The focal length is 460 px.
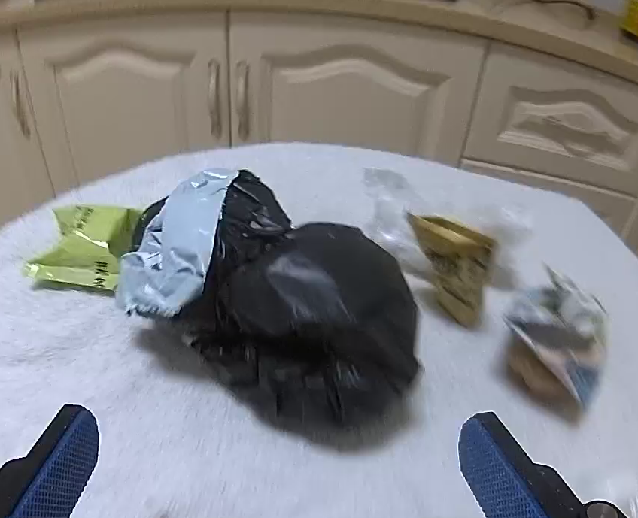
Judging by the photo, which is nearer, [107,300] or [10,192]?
[107,300]

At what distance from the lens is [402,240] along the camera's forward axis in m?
0.267

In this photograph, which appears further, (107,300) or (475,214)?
(475,214)

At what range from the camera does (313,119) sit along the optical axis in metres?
0.746

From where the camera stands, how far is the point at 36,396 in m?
0.181

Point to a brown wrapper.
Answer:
(454, 256)

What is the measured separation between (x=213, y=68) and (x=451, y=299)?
0.607 m

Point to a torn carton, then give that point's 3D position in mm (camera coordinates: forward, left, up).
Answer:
[557,340], at (191, -107, -35)

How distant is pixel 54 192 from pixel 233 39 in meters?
0.505

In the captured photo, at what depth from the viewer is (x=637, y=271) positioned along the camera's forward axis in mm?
281

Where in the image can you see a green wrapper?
(83, 256)

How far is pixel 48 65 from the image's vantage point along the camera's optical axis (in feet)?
2.268

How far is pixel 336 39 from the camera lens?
2.153ft

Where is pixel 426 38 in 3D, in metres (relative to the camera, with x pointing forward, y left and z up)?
(0.642, -0.164, 0.327)

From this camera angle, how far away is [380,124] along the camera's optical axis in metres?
0.743

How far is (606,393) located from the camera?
207mm

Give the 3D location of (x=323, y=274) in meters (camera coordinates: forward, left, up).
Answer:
(0.168, -0.002, -0.005)

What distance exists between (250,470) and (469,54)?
2.198 feet

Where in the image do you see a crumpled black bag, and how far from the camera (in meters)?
[311, 322], 0.163 meters

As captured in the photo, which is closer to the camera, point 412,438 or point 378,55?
point 412,438

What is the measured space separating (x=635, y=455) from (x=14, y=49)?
97.6 centimetres
